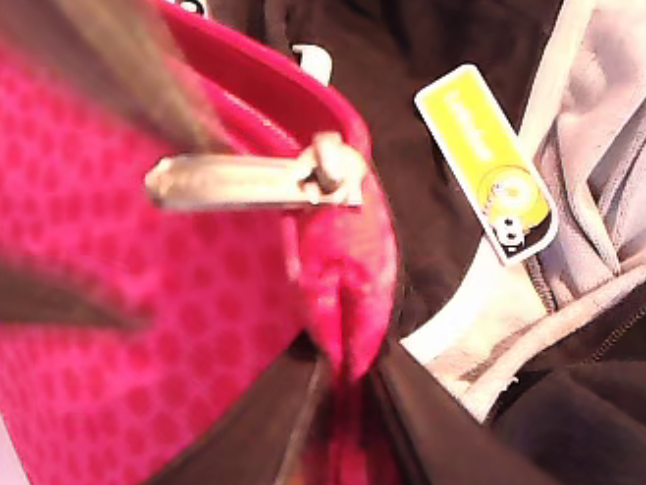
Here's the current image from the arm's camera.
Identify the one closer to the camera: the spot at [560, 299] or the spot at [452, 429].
the spot at [452, 429]
